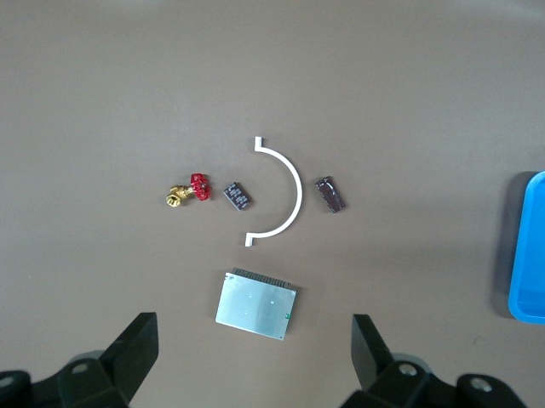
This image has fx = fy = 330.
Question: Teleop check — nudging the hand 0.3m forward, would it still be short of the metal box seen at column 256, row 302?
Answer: Yes.

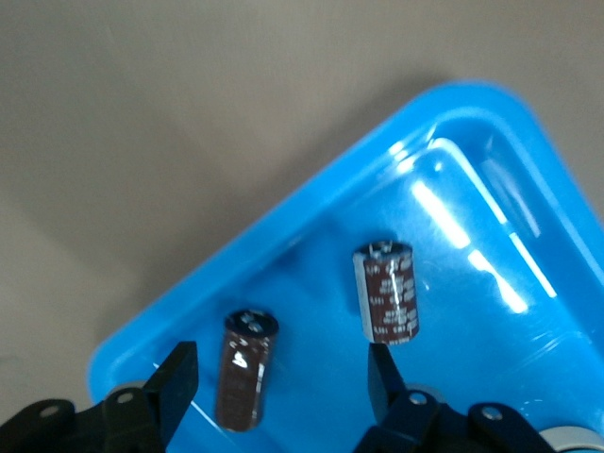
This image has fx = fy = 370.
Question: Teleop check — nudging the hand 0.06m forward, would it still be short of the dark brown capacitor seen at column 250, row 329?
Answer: No.

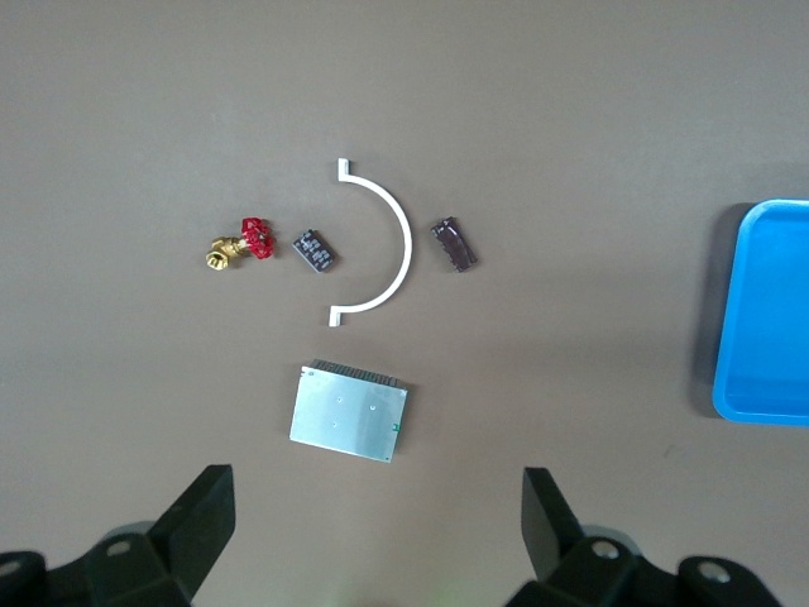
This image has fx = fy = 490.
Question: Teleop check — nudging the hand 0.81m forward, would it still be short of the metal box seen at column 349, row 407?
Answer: No.

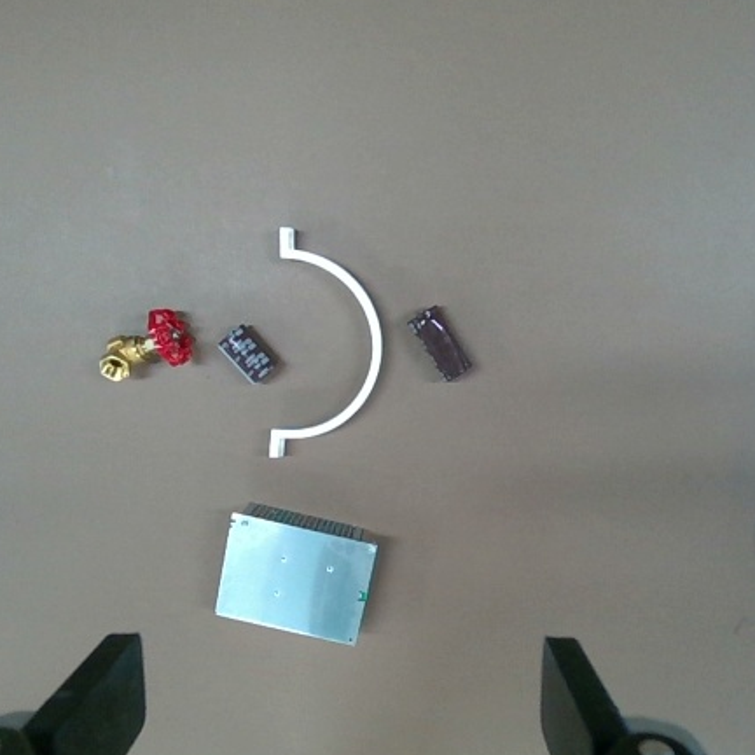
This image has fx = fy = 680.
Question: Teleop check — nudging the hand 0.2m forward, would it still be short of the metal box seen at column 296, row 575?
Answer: Yes.

